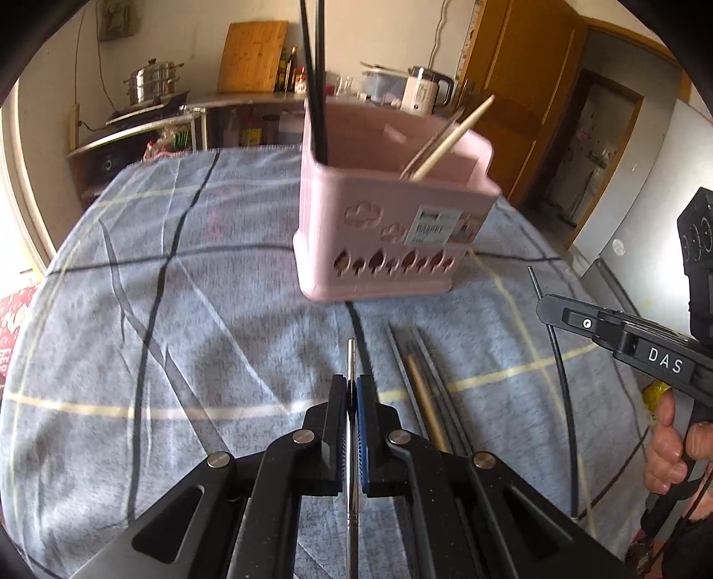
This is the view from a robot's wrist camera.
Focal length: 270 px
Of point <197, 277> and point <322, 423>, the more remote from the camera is point <197, 277>.
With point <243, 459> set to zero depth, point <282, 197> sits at 0.234 m.
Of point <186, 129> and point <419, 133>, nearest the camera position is point <419, 133>.
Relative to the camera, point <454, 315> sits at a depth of 0.234 m.
